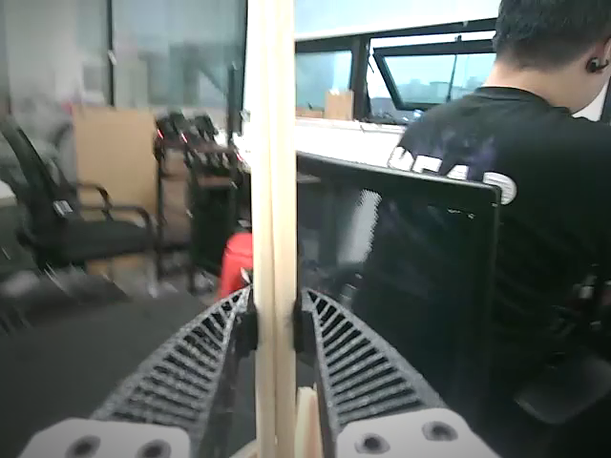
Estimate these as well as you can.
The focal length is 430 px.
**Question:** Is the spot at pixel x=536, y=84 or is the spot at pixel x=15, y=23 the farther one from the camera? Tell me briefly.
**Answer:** The spot at pixel x=15, y=23 is further.

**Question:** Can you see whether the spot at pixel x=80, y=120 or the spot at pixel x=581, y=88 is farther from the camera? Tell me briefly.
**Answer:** The farther one is the spot at pixel x=80, y=120.

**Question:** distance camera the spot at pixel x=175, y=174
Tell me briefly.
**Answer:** Looks like 67.9 in.

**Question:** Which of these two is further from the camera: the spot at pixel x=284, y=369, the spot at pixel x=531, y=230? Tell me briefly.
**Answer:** The spot at pixel x=531, y=230 is farther.

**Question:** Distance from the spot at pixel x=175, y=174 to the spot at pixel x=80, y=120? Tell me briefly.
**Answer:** Roughly 15.0 in.

